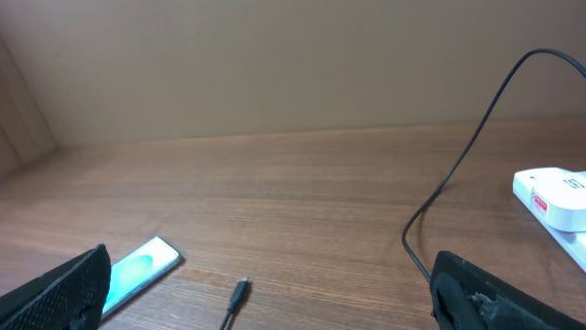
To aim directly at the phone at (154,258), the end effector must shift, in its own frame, down.
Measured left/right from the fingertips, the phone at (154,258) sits 6 inches left.
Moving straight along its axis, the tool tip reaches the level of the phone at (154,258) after 9 inches.
